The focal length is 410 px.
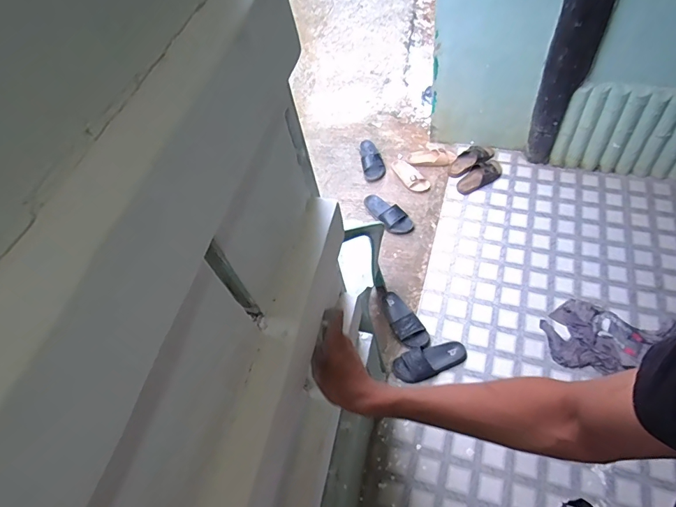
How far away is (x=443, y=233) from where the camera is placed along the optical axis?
1.92 metres

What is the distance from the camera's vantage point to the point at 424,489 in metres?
1.34

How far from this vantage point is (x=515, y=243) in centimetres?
181.8

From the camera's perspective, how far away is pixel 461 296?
67.55 inches

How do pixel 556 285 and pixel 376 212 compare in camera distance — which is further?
pixel 376 212

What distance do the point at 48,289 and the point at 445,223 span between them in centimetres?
186.6

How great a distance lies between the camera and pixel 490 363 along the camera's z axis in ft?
4.98

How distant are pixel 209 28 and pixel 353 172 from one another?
1.94 metres

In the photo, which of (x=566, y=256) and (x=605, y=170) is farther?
(x=605, y=170)

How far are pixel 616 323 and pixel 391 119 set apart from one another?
1.57 meters

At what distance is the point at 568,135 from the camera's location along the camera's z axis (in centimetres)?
186.5

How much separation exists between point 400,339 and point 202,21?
1.48 m

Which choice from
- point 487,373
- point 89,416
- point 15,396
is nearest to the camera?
point 15,396

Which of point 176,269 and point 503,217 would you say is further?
point 503,217

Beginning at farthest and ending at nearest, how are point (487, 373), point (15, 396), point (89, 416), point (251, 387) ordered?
point (487, 373), point (251, 387), point (89, 416), point (15, 396)

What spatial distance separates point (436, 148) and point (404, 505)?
1.65m

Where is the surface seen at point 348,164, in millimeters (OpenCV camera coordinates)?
(63, -480, 2230)

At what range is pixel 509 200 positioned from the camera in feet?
6.51

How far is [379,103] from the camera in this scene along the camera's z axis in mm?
2483

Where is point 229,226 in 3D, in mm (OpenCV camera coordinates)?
(-86, -22, 341)

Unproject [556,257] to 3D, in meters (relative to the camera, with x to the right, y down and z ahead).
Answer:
(0.962, 0.016, 1.749)

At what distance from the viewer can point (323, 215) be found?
541 mm

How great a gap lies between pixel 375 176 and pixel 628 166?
121.7 centimetres
